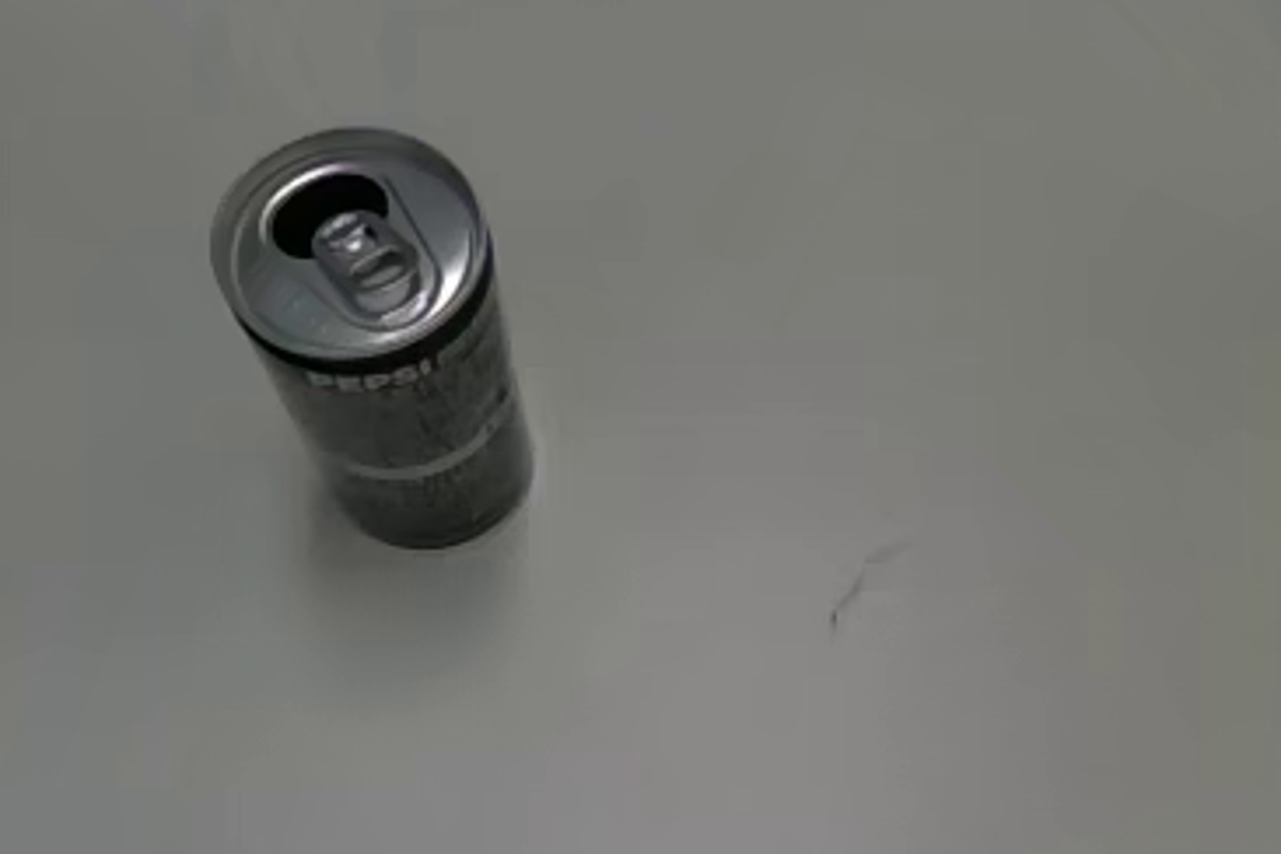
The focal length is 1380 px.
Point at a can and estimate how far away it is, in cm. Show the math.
Pixel: (372, 295)
Endpoints: (281, 395), (496, 276)
Span in the image = sqrt((496 - 281)^2 + (395 - 276)^2) = 246 px
Physical span: about 5.0 cm
Depth = focal length * physical span / span in the image = 1380 * 5.0 / 246 = 28.0 cm
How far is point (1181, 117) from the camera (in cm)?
42.4
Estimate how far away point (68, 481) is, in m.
0.341
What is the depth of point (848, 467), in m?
0.371
